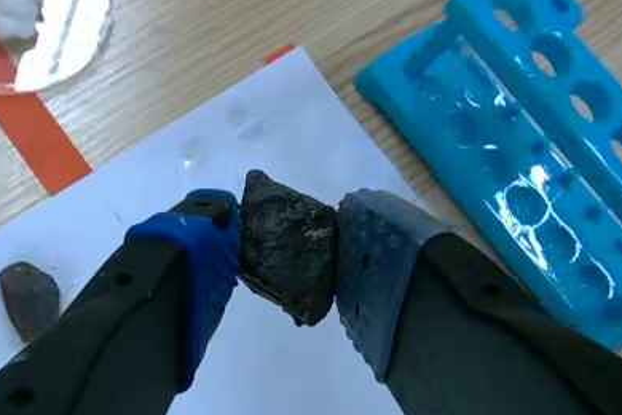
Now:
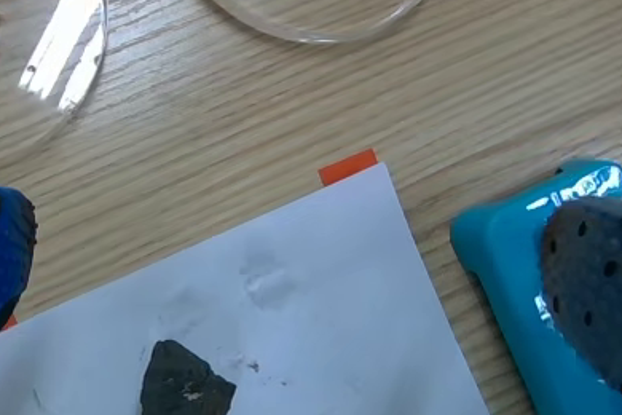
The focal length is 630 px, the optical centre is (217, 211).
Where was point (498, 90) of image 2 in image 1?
[360, 0]
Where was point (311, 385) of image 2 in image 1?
[290, 183]
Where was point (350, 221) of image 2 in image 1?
[288, 84]
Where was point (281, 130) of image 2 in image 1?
[232, 39]
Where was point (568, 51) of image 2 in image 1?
out of view
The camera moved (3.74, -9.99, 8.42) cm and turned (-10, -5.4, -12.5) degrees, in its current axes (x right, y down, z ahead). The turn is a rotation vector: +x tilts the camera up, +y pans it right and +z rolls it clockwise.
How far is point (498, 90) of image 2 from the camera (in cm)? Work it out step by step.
In image 1: (360, 0)
Lens distortion: small
With the camera's turn undone = (360, 0) rotated by (10, 5.4, 12.5) degrees = (497, -91)
Disparity in y = -91 − 90 = -181 px
Pixels from centre = -91 − 211 = -302 px
Depth = (focal length × move down − pixels from centre × move ahead) ÷ disparity = (630 × (-9.99) − (-302) × 8.42) ÷ (-181) = (-6293.7 − (-2542.84)) ÷ (-181) = -3750.86 ÷ (-181) = 20.7 cm
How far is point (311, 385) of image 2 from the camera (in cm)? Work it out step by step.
In image 1: (290, 183)
Lens distortion: small
With the camera's turn undone = (290, 183) rotated by (10, 5.4, 12.5) degrees = (370, 94)
Disparity in y = 94 − 385 = -291 px
Pixels from centre = 94 − 211 = -117 px
Depth = (focal length × move down − pixels from centre × move ahead) ÷ disparity = (630 × (-9.99) − (-117) × 8.42) ÷ (-291) = (-6293.7 − (-985.14)) ÷ (-291) = -5308.56 ÷ (-291) = 18.2 cm
